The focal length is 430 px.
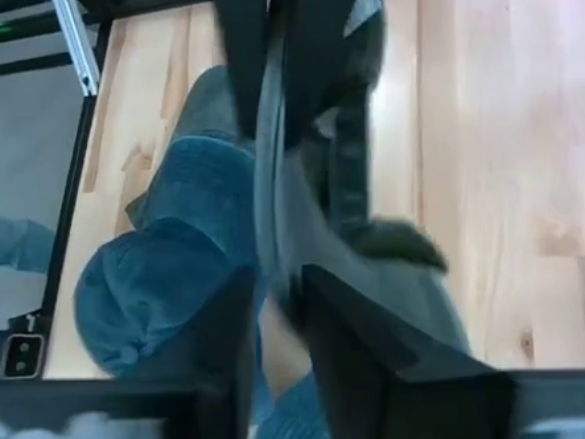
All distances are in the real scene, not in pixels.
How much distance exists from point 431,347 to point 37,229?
3.724ft

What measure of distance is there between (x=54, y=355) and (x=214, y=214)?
0.255m

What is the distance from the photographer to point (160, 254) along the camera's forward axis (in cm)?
31.4

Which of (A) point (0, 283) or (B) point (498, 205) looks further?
(A) point (0, 283)

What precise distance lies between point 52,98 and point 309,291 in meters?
1.939

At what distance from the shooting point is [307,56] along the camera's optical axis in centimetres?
8.7

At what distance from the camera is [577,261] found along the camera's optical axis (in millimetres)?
346

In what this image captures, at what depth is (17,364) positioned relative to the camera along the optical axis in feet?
1.303

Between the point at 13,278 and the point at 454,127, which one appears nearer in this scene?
the point at 454,127

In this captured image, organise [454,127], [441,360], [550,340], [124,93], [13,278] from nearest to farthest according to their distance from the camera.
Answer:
[441,360] → [550,340] → [454,127] → [124,93] → [13,278]

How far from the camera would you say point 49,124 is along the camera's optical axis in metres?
1.637

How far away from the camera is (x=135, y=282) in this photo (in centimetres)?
30.3

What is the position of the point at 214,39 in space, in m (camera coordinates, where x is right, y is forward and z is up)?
(-0.091, 0.489, 0.209)

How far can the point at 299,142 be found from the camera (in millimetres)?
99

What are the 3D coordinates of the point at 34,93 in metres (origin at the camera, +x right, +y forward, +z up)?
(-1.100, 1.712, 0.541)

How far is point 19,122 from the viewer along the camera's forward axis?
5.542 ft

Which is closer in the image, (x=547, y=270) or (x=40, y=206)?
(x=547, y=270)

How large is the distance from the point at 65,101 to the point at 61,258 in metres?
1.461

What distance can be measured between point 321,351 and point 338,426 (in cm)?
1.6

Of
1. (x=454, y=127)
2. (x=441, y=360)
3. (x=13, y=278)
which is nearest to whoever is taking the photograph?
(x=441, y=360)

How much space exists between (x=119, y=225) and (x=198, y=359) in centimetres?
42.9

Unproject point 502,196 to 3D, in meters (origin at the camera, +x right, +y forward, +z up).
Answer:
(0.169, 0.370, 0.019)

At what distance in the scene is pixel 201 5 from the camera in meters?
0.507
